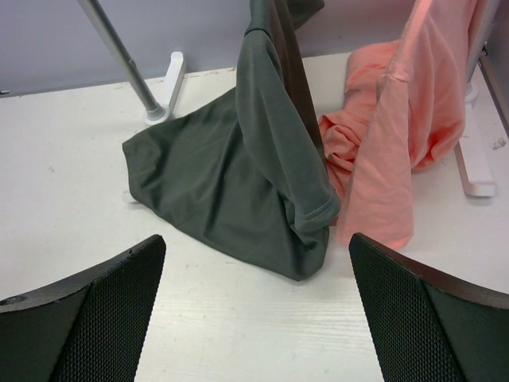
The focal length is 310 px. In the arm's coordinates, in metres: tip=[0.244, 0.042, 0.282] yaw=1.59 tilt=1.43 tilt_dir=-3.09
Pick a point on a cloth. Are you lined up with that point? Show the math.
Cloth: pixel (400, 121)
Where the gripper would land if it went straight down: (311, 325)
Offset right in the picture ~ 0.098 m
Offset up in the picture ~ 0.114 m
Picture right, in the arm's axes = (cos(yaw), sin(yaw)) = (cos(1.59), sin(1.59)) = (-0.019, 1.000)
Picture up, in the arm's axes = (-sin(yaw), cos(yaw)) = (-1.000, -0.019)
Move = offset right * picture right + offset up * picture up = 0.098 * (-0.019, 1.000) + 0.114 * (-1.000, -0.019) = (-0.116, 0.096) m
Goal = tip + move = (0.244, 0.042) + (-0.116, 0.096) = (0.128, 0.138) m
Distance to move = sqrt((-0.116)**2 + 0.096**2) = 0.151 m
Lined up (within 0.02 m)? 0.151 >= 0.02, so no
